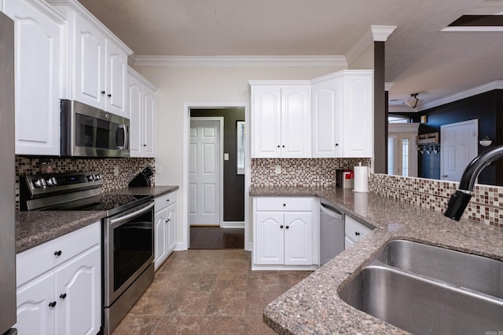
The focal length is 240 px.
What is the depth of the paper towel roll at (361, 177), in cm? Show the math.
Edges: (361, 166), (360, 192)
Real size ≈ 28.7 cm
Size in pixels = √((361 − 360)² + (192 − 166)²) = 26 px
Depth = focal length × real size ÷ size in pixels = 240 × 28.7 ÷ 26 = 264.9 cm
